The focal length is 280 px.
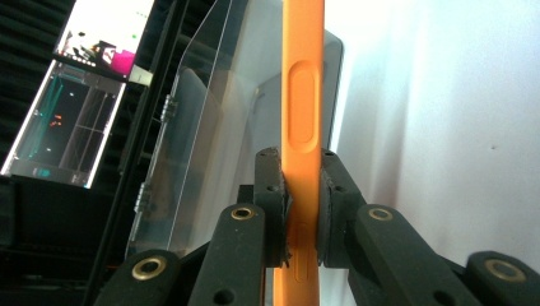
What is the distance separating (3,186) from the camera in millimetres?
1364

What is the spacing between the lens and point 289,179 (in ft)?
0.291

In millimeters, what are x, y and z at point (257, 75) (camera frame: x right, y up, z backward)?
(-15, 94, -335)

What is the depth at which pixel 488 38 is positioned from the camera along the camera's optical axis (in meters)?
0.133

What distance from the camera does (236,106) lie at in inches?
13.94

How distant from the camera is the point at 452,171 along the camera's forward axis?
0.132m

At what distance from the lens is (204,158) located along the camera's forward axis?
159 millimetres

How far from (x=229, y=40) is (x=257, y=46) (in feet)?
0.393

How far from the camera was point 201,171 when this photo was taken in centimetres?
15.7

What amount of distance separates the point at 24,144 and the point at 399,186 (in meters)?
1.533

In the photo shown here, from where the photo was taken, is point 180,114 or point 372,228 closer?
point 372,228

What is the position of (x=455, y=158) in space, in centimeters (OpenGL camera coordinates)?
(8.9, -0.3, -13.2)

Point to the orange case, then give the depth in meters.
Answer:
(299, 128), 0.087 meters

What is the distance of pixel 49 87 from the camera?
125.4cm

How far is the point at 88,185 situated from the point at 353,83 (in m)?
1.412

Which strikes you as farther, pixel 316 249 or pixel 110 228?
pixel 110 228

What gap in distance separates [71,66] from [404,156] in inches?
62.34

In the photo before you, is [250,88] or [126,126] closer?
[250,88]
